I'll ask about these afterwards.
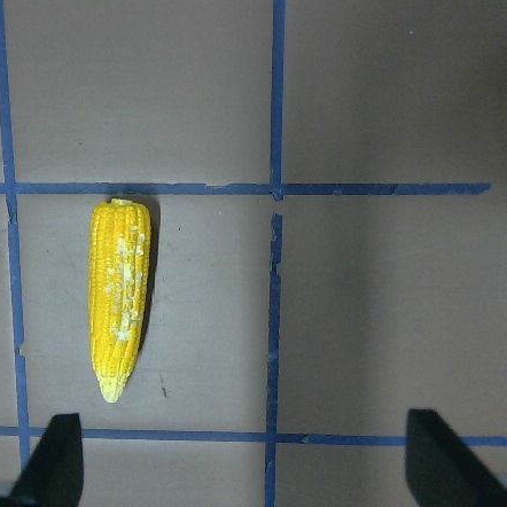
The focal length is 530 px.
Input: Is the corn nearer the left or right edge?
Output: left
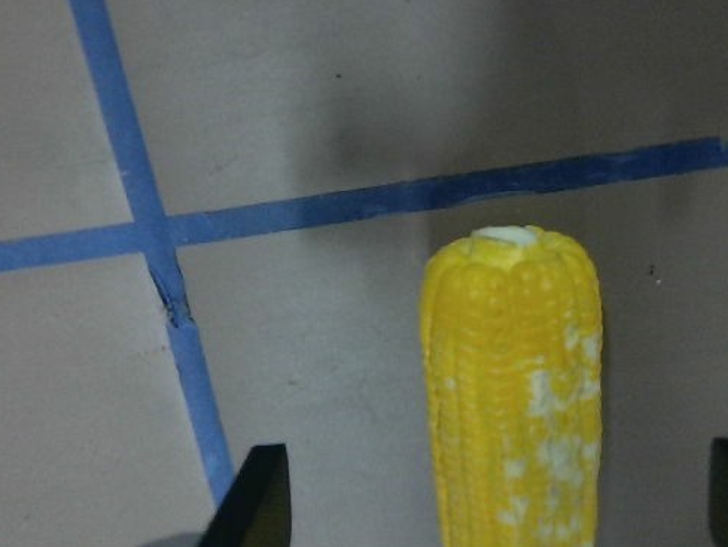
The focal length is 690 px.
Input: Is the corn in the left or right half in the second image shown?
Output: right
